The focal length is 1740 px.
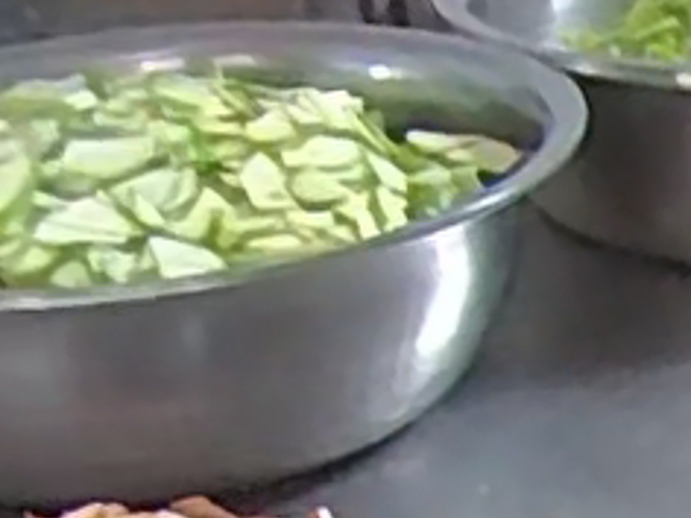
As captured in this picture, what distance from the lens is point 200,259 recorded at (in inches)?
37.39

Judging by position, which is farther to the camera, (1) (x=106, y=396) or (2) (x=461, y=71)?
(2) (x=461, y=71)

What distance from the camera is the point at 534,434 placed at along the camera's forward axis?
1067 mm

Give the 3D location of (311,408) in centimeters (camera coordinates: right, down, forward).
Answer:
(-1.8, 8.2, 96.6)

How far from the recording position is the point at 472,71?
4.168 feet

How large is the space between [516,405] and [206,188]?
0.793 ft

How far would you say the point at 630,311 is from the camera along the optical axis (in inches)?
51.77

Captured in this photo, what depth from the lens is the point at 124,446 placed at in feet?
3.11

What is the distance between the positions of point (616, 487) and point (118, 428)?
31.3 cm

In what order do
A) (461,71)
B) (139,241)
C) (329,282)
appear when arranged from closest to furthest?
(329,282)
(139,241)
(461,71)

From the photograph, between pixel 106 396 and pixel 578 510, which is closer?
pixel 106 396

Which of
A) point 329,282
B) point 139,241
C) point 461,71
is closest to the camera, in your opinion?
point 329,282

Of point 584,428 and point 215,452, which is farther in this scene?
point 584,428

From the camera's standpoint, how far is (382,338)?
37.83 inches

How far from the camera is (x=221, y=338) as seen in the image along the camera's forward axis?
886 millimetres

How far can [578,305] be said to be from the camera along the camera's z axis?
1309 millimetres

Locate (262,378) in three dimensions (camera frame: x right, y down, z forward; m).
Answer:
(-0.043, 0.063, 0.922)

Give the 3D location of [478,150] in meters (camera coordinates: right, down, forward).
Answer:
(0.089, -0.073, 1.163)

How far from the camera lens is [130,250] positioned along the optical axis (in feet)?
3.21

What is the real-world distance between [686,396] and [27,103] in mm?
453

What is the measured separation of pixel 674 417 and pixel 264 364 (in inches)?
12.02

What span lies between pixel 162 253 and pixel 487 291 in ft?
0.62

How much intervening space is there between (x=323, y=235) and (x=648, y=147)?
33.7 cm
